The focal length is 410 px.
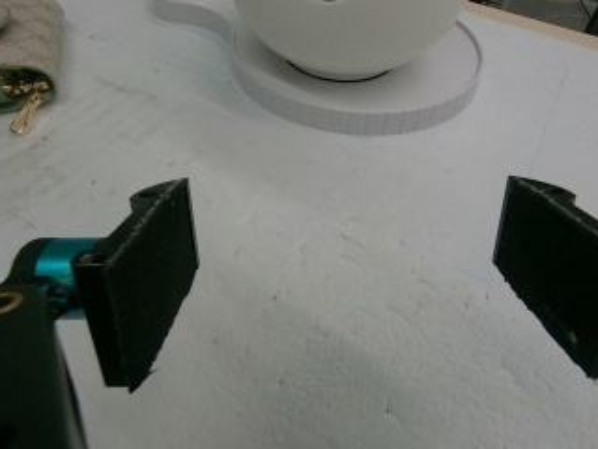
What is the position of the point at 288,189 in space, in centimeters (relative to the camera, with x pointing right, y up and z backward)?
(-0.5, 1.7, -19.9)

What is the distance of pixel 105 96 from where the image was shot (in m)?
0.245

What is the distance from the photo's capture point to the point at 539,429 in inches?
5.12

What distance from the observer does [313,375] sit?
0.468 ft

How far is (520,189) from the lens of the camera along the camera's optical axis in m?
0.096

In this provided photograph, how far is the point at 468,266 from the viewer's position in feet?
0.564

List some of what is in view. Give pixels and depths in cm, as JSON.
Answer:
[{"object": "bowl", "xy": [348, 36], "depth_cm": 19.2}]

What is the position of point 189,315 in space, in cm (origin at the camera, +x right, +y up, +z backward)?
(-4.1, -3.4, -15.6)

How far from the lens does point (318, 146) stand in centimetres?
22.0

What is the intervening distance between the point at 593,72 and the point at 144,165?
1.003 ft

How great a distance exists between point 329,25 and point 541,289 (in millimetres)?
150

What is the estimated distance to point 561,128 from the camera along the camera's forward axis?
9.30 inches

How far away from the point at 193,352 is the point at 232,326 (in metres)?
0.016

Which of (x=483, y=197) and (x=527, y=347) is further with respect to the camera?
(x=483, y=197)

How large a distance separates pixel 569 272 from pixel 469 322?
0.081 meters

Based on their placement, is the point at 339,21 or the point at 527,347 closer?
the point at 527,347

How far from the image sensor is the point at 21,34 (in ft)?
0.787

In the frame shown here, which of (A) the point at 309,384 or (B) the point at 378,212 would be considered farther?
(B) the point at 378,212
